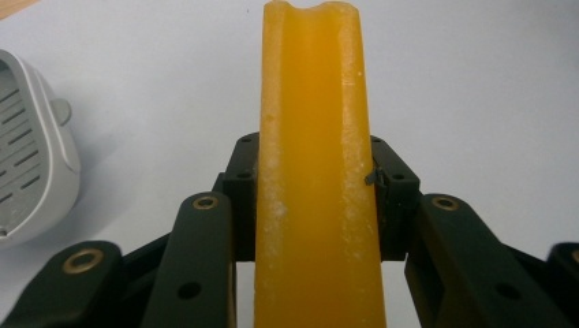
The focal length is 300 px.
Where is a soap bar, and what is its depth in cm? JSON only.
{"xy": [318, 276], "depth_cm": 7.3}
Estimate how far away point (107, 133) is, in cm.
23.2
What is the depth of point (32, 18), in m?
0.26
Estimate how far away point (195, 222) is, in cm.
6.9
